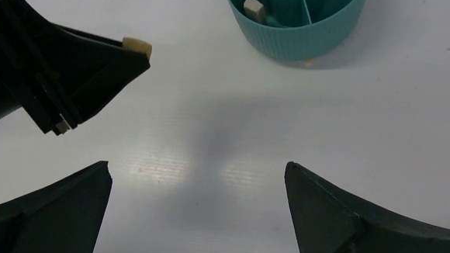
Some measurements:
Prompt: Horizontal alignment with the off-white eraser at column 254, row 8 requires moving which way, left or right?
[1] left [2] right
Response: 2

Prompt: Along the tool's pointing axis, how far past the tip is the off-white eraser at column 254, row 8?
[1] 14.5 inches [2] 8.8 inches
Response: 2

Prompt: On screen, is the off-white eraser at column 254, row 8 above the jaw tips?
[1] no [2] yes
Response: 2

